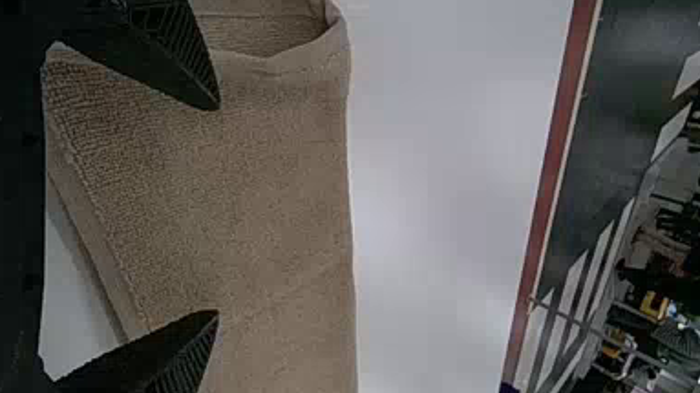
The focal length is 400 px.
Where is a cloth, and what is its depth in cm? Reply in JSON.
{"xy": [205, 194], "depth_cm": 22.6}
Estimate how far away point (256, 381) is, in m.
0.306
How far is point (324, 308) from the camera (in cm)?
33.4
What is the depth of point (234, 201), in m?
0.243
